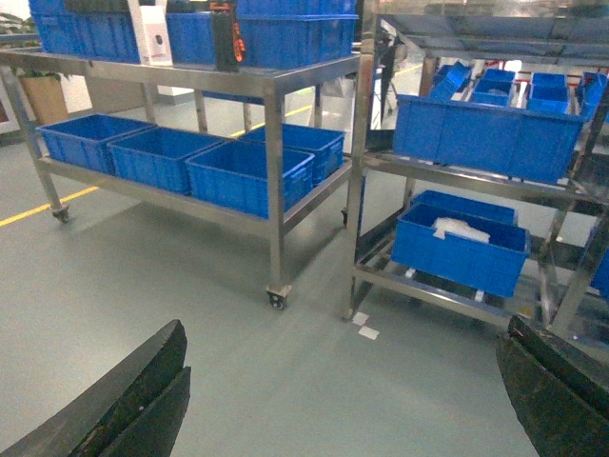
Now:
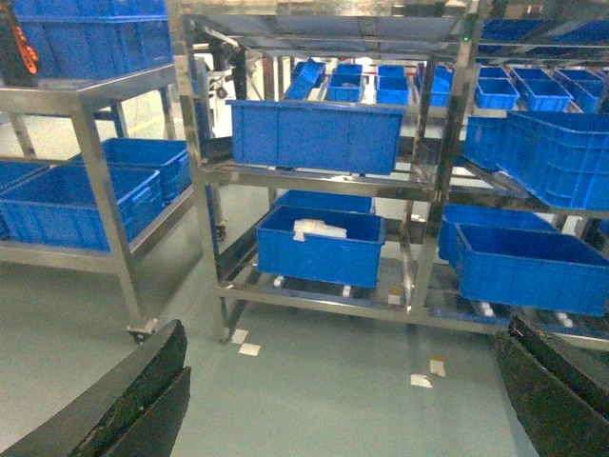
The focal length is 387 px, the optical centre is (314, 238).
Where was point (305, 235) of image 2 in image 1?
[446, 233]
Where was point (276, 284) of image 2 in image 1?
[407, 275]
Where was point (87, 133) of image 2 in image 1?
[273, 115]
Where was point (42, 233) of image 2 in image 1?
[215, 194]
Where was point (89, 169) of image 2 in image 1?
[268, 146]
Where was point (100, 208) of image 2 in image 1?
[269, 179]
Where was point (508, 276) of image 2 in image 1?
out of view
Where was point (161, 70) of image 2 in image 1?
[334, 64]
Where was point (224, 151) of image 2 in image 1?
[383, 143]
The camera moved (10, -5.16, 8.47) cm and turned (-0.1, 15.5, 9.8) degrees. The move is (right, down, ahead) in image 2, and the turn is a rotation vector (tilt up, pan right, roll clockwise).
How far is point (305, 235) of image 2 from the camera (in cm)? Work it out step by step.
Match in image 1: (446, 233)
Lens distortion: small
Corrected for the turn = (446, 233) rotated by (0.1, -15.5, -9.8) degrees = (334, 220)
Parallax in x = 334 - 305 = 29 px
Pixels from centre = 334 - 314 = 20 px
Depth = (focal length * move right - pixels from centre * move ahead) / parallax = (387 * 10 - 20 * 8.47) / 29 = (3870 - 169.4) / 29 = 3700.6 / 29 = 127.6 cm
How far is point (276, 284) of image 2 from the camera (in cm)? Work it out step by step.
Match in image 1: (407, 275)
Lens distortion: small
Corrected for the turn = (407, 275) rotated by (0.1, -15.5, -9.8) degrees = (306, 266)
Parallax in x = 306 - 276 = 30 px
Pixels from centre = 306 - 314 = -8 px
Depth = (focal length * move right - pixels from centre * move ahead) / parallax = (387 * 10 - (-8) * 8.47) / 30 = (3870 - (-67.76)) / 30 = 3937.76 / 30 = 131.3 cm
